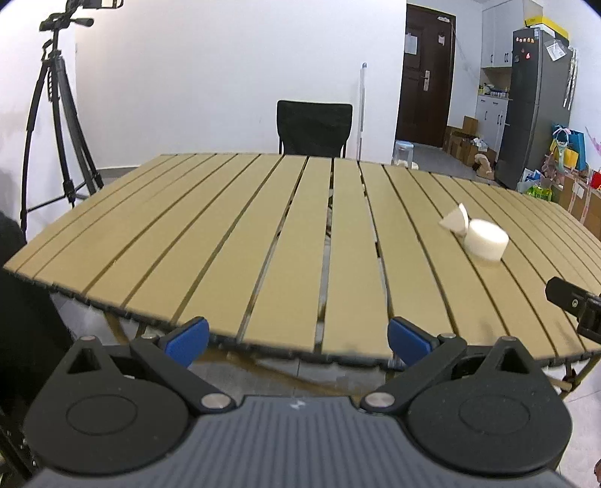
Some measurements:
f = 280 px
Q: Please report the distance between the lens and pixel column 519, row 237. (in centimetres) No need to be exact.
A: 36 cm
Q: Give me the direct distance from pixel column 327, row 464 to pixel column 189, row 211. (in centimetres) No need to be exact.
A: 38 cm
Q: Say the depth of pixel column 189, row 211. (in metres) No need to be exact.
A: 0.37 m
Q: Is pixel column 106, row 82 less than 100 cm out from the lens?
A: No
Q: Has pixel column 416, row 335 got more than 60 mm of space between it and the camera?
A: Yes
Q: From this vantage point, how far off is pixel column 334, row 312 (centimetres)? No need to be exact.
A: 22 cm
